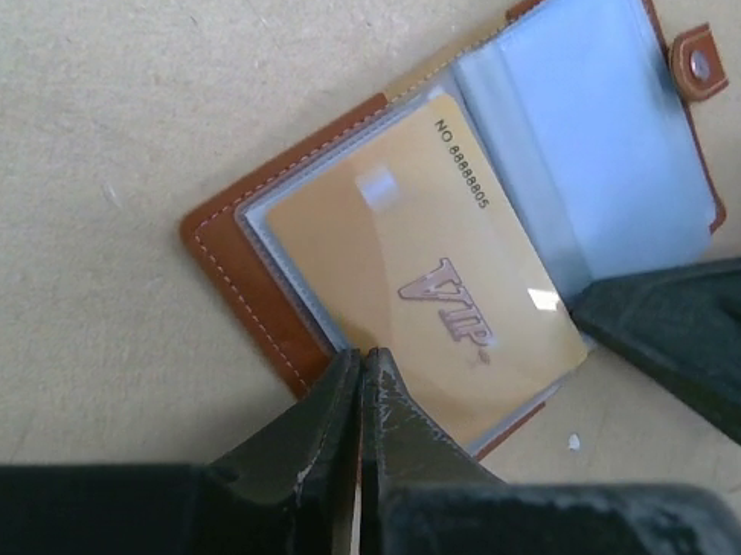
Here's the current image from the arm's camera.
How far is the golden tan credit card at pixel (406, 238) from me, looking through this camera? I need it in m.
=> Approximately 0.146 m
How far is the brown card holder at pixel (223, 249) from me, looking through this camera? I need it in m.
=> Approximately 0.136 m
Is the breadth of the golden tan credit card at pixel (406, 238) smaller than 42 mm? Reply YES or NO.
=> NO
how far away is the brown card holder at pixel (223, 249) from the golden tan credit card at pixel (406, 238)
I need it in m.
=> Approximately 0.043 m
